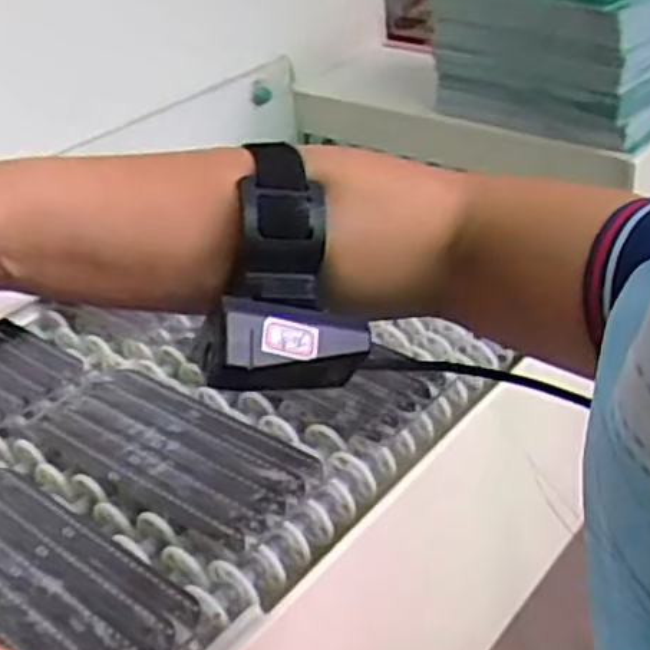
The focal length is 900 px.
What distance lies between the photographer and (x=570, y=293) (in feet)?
1.28

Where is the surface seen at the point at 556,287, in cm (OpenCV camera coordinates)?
(10.2, -1.6, 39.1)

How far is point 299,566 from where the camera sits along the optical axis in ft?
1.97

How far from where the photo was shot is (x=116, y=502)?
2.079 feet

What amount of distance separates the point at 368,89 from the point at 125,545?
1.882 feet

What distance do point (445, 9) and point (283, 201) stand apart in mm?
537

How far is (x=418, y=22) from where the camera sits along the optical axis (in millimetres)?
2607

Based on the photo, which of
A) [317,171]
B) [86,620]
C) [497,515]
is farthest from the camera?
[497,515]

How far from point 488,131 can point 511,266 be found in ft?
1.62

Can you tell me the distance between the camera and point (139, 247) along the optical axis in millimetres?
365

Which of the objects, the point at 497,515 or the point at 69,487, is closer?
the point at 69,487

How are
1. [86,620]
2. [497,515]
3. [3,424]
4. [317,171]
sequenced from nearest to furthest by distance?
1. [317,171]
2. [86,620]
3. [3,424]
4. [497,515]

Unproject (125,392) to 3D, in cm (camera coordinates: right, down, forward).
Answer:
(-15.9, 5.4, 72.7)

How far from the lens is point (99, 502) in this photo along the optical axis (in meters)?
0.64

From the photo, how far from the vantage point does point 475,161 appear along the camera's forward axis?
2.899 feet

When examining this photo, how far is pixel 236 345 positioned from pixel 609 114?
52.6 cm

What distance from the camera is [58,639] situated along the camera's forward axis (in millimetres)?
531

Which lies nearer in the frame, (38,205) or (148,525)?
(38,205)

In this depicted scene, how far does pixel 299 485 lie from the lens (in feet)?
2.04

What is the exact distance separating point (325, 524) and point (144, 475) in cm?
13.3

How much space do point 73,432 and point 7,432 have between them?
0.06 m

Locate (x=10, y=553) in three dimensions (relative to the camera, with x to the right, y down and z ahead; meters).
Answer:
(-0.202, 0.146, 0.591)
